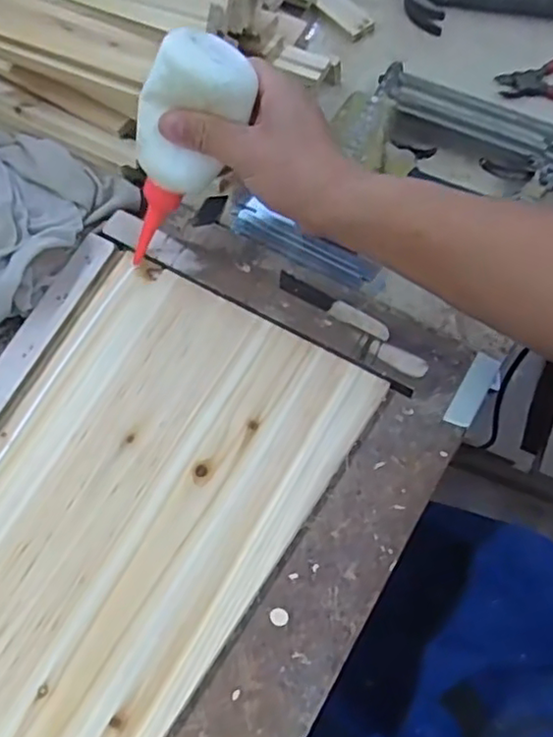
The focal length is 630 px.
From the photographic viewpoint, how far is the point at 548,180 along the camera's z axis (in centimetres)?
52.4

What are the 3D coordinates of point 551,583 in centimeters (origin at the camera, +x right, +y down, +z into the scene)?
(21.9, 17.1, 48.0)

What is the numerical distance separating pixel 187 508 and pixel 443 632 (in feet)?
0.758

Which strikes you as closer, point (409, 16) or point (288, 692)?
point (288, 692)

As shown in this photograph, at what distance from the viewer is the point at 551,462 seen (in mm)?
1045

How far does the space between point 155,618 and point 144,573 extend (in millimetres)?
31

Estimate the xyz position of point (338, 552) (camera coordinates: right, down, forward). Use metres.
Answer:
(0.043, 0.129, 0.429)

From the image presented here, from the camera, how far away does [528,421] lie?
105.0 centimetres

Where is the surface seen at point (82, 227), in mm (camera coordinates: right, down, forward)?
(-154, -110, 517)

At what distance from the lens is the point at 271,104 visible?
43.1 centimetres

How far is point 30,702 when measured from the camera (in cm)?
38.3

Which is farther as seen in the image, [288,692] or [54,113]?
[54,113]

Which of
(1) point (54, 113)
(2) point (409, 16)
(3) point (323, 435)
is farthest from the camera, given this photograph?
(2) point (409, 16)

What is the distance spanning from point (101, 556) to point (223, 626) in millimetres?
96

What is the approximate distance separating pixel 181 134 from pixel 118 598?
0.312 metres

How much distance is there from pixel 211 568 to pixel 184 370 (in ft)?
0.494

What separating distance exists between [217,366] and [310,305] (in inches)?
3.41

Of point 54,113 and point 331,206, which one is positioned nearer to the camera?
point 331,206

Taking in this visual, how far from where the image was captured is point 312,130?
16.69 inches

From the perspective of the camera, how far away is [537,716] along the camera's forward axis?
375 mm

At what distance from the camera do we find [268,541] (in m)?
0.429

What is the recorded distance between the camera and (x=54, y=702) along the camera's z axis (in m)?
0.383

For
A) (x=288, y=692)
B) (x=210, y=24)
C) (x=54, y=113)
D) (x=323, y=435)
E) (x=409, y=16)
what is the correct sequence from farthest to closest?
(x=409, y=16)
(x=54, y=113)
(x=210, y=24)
(x=323, y=435)
(x=288, y=692)
